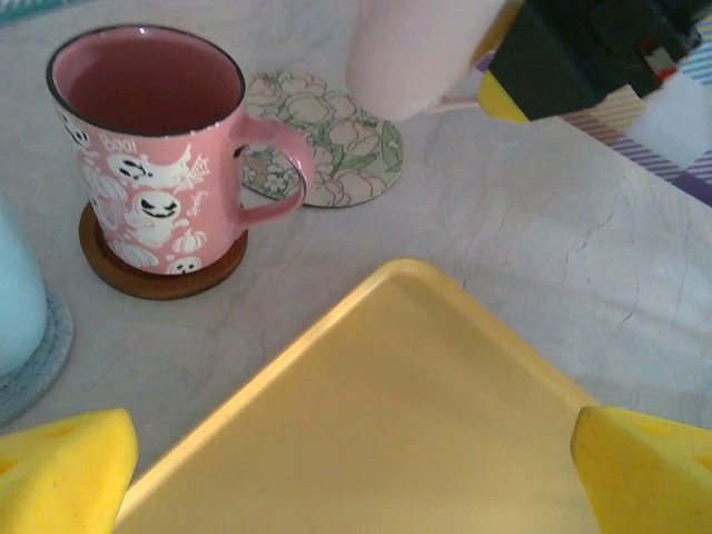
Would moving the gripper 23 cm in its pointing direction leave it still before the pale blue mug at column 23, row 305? No.
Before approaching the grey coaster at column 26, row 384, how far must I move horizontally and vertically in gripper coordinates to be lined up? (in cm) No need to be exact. 17 cm left, 8 cm down.
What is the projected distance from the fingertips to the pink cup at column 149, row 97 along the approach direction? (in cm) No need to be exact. 19 cm.
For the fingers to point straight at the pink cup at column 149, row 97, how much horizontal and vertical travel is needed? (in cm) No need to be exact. 11 cm left, 5 cm up.
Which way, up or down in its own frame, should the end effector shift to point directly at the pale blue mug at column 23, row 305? Down.
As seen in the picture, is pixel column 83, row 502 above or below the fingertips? Below.
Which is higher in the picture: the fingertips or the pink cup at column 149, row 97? The pink cup at column 149, row 97.
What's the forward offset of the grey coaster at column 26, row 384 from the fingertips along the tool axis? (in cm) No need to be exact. 11 cm.
